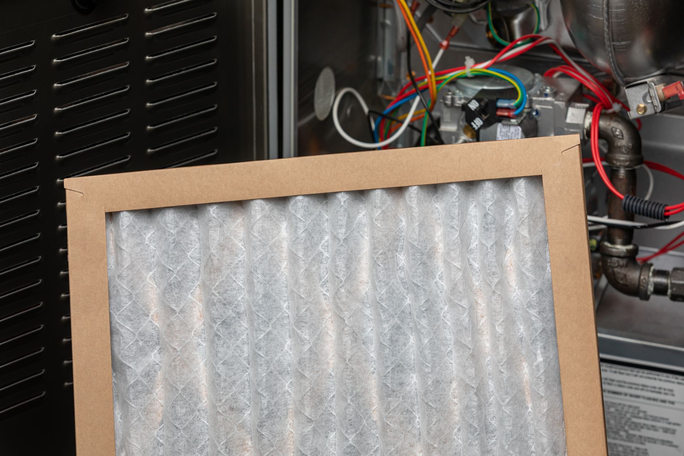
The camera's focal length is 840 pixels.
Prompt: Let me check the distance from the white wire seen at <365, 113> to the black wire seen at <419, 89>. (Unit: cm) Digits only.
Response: 7.5

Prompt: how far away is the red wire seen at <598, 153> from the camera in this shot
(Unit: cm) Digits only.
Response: 68.4

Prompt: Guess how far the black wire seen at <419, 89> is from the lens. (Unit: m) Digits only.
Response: 0.740

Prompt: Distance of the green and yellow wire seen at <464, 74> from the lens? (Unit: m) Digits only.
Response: 0.737

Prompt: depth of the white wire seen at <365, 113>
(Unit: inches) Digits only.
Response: 31.4

